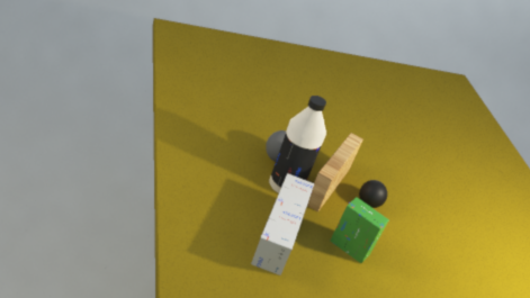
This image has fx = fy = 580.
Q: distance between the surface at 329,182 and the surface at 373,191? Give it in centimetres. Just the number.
11

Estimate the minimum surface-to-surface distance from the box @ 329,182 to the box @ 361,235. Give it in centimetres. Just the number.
6

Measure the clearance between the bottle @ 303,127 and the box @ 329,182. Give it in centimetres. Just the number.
2

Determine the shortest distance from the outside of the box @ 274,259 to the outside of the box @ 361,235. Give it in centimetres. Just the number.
6

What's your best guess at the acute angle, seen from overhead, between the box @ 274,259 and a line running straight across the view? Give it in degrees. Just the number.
74

